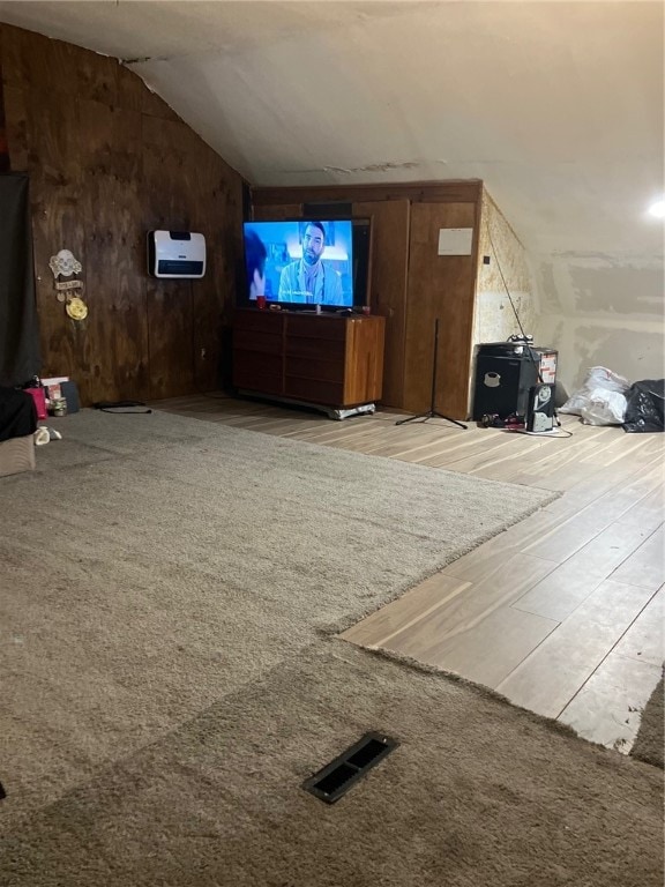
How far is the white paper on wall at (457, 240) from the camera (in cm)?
577.0
